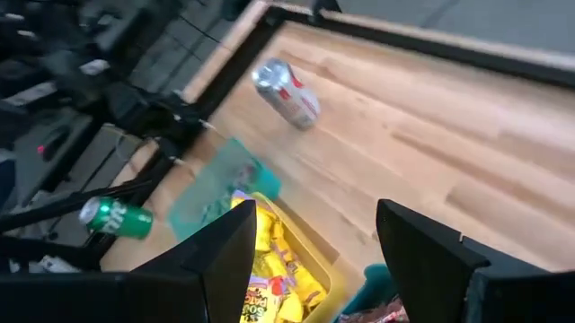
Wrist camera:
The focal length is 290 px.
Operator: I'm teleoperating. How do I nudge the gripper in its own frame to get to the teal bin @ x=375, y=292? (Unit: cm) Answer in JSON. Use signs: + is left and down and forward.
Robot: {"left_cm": -8.1, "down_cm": 19.4, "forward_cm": 15.4}
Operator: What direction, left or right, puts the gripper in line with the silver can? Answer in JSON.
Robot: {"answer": "left"}
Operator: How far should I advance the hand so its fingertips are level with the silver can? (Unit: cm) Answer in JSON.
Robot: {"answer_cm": 36.6}
